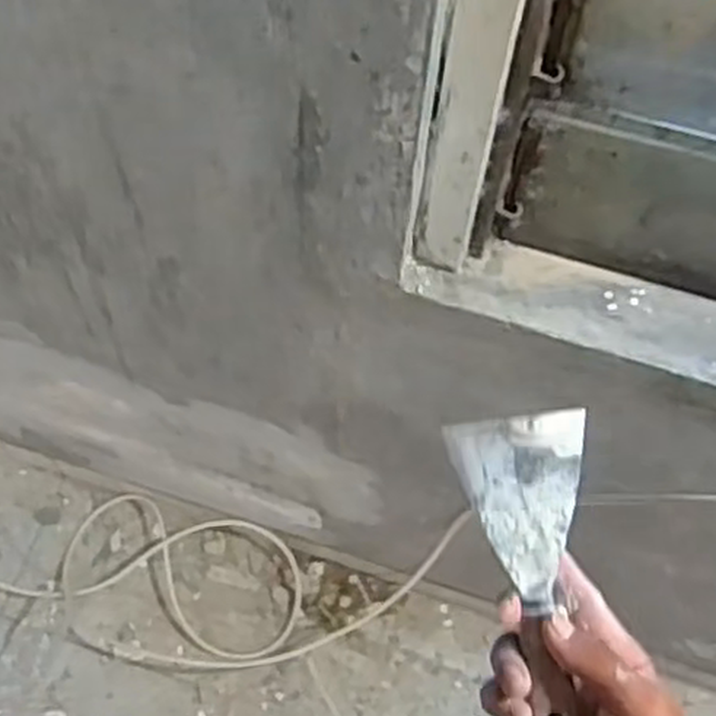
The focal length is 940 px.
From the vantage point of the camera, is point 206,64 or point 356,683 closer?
point 206,64

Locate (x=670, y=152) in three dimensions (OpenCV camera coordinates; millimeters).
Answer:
(213, -139, 676)

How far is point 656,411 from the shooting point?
828 millimetres

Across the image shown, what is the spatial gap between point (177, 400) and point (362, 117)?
604mm

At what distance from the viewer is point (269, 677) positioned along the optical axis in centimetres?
144.6

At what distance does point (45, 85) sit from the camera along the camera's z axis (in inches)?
27.38

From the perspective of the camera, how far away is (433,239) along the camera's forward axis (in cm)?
76.2

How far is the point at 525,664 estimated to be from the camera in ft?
1.574

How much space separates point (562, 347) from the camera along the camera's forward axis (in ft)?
2.606

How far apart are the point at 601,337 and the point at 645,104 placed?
0.610 ft

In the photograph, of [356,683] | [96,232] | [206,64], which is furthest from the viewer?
[356,683]

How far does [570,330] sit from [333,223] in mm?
211

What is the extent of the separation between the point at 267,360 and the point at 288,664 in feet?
2.206

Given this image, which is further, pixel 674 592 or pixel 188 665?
pixel 188 665

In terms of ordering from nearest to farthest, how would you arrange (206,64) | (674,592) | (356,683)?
(206,64) < (674,592) < (356,683)

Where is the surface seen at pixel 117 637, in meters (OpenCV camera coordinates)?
(-0.384, 0.447, 1.452)

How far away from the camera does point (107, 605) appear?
1479mm

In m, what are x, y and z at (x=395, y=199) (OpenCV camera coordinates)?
(0.026, -0.112, 0.690)

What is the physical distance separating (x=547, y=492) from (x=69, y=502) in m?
1.243

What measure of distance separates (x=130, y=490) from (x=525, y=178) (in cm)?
105.7

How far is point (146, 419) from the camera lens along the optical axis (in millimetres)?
1243

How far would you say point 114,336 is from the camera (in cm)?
104.1

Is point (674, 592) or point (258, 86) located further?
point (674, 592)
